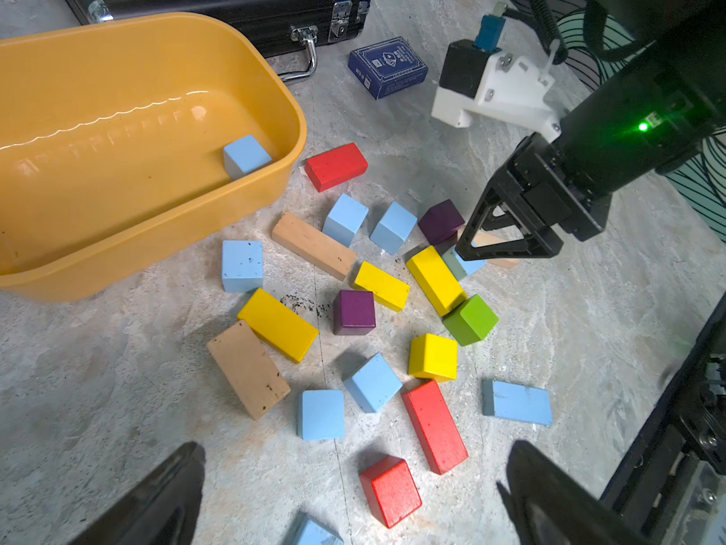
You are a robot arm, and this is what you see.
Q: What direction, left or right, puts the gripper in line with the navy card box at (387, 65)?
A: Right.
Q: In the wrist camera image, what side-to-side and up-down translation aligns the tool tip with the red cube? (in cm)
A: 2.3 centimeters to the right, 12.5 centimeters down.
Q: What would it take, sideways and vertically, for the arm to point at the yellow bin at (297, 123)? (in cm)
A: 4.8 centimeters to the left, 8.0 centimeters up.
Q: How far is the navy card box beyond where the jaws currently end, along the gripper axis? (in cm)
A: Approximately 38.7 centimeters.
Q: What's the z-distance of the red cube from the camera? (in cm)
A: Approximately 20.6 centimeters.
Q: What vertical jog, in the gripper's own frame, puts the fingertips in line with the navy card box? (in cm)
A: 13.6 centimeters up.
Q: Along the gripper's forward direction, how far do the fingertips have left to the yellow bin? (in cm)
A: Approximately 21.9 centimeters.
